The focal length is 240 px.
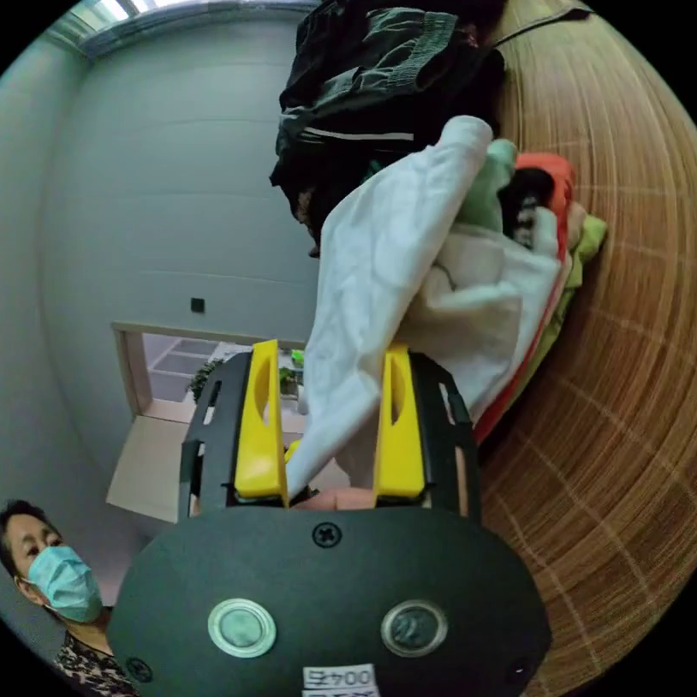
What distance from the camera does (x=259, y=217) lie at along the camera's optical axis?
4.679ft

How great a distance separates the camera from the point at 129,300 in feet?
4.41

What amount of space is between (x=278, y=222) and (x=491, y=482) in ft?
5.70

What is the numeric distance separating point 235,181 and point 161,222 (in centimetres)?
61.4

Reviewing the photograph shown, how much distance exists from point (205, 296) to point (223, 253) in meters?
0.34

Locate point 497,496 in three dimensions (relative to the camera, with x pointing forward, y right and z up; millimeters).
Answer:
(213, 175, -168)

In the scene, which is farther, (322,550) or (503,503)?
(503,503)

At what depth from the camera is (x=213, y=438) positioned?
0.220ft

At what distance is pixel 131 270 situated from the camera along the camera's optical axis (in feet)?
4.20

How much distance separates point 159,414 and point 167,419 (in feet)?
0.42

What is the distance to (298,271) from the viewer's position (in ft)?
5.33

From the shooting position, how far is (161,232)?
1.27 meters

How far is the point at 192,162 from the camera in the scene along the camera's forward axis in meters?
1.14

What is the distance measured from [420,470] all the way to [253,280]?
1728mm

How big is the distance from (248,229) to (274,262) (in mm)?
294

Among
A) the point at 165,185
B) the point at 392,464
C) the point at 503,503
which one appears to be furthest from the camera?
the point at 165,185

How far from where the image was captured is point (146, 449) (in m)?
1.38

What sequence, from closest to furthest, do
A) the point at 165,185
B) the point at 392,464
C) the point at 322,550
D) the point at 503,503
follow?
the point at 322,550 → the point at 392,464 → the point at 503,503 → the point at 165,185

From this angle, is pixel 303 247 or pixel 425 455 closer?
pixel 425 455

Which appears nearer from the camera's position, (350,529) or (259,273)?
(350,529)

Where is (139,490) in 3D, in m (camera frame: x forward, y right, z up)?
(1.055, -1.428, -0.971)

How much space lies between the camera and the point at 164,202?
1195mm

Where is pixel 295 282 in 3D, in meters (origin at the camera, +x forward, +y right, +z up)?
(1.646, -0.374, 0.478)
